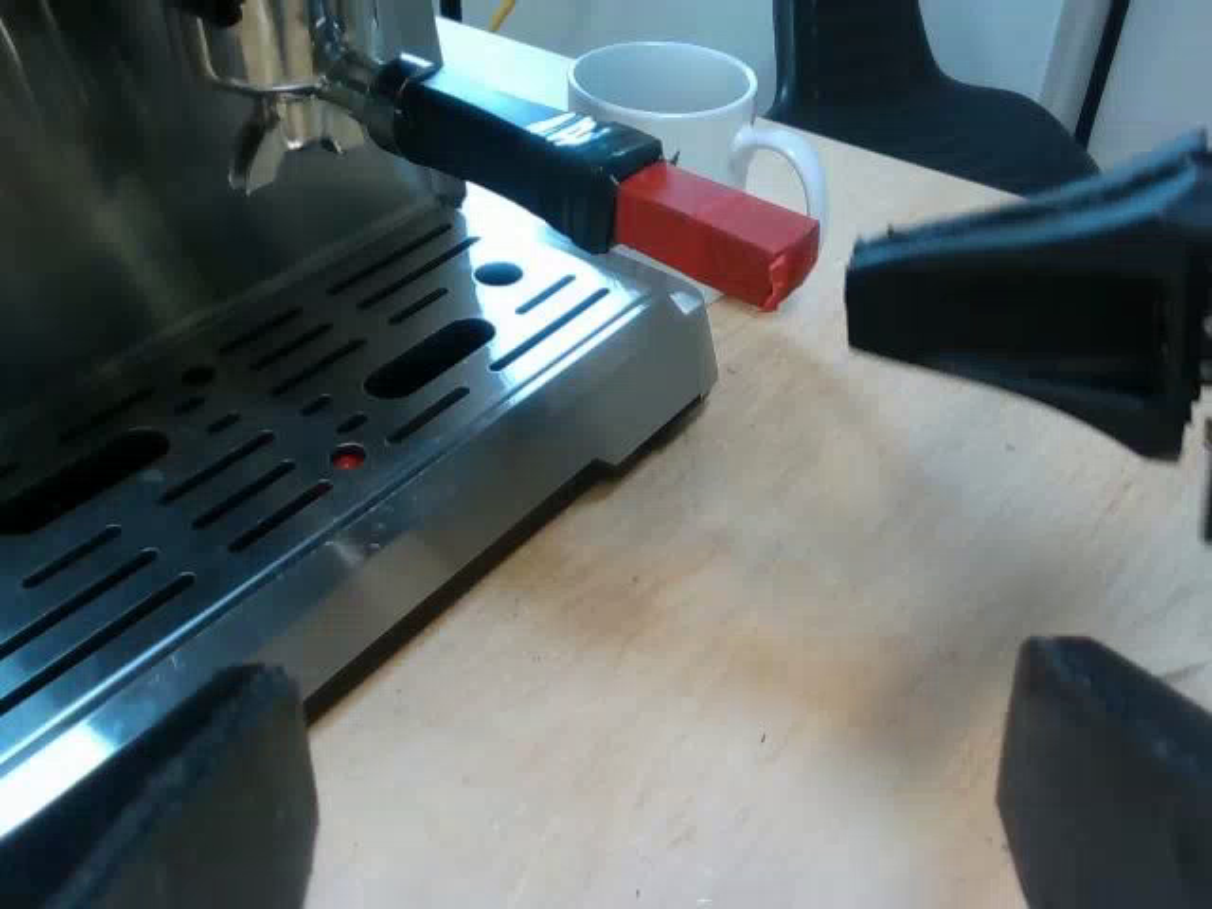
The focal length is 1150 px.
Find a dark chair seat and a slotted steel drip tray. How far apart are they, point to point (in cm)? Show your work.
Dark chair seat: pixel (909, 86), depth ~ 104.7 cm
Slotted steel drip tray: pixel (285, 474), depth ~ 34.5 cm
Difference in the image plane ~ 50.8 cm
Depth difference = 104.7 - 34.5 = 70.2 cm
Straight-line distance = sqrt(difference in the image plane**2 + depth difference**2) = sqrt(50.8**2 + 70.2**2) = 86.7 cm
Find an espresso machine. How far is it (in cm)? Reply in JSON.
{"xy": [114, 209], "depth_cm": 36.0}
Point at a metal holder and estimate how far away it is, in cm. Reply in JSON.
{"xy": [303, 86], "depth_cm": 31.7}
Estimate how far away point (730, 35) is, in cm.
143.5
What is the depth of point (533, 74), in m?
0.72
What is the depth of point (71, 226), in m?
0.35
